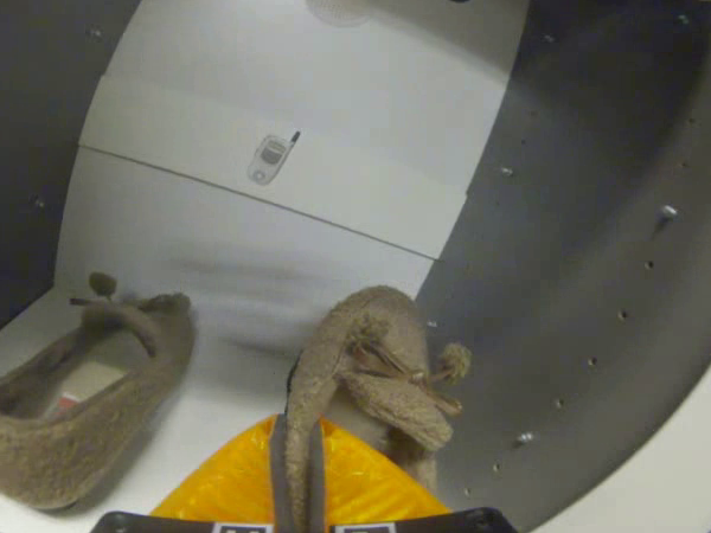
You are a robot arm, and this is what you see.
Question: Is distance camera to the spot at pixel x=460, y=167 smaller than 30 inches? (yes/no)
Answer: Yes

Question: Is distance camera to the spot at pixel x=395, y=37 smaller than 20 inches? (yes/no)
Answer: Yes

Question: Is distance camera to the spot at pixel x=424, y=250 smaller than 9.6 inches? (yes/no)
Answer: No

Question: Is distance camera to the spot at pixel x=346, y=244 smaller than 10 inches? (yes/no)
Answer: No

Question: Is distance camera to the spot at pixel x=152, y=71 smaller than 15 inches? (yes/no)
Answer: Yes

